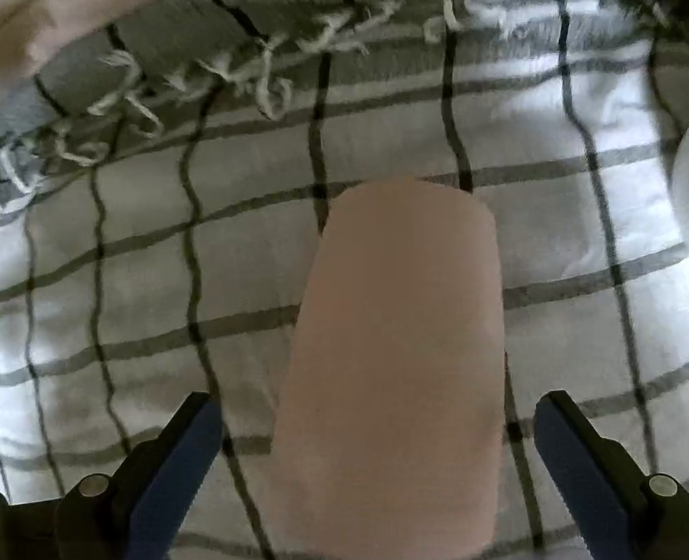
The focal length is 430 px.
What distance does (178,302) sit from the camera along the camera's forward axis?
167 millimetres

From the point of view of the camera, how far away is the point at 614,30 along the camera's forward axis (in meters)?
0.13

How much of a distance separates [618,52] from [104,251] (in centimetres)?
24.2

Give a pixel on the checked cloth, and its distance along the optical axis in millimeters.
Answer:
[92, 288], 177 millimeters

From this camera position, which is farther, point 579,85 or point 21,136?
point 21,136

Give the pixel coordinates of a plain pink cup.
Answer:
(395, 372)

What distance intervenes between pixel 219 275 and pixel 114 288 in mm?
55

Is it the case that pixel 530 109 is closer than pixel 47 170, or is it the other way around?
pixel 530 109

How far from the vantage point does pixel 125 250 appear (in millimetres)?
175

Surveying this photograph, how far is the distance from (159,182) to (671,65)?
0.23 meters

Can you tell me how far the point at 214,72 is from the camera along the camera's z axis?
0.18 meters

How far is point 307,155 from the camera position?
162 millimetres

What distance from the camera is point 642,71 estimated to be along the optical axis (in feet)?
0.43

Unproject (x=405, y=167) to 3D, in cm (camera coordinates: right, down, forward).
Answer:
(2.2, -4.1, 15.2)

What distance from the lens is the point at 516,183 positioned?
5.57 inches

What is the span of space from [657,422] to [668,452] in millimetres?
16

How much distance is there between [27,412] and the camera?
0.18m

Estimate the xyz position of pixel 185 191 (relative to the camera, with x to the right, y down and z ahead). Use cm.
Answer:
(-6.8, -3.7, 17.1)
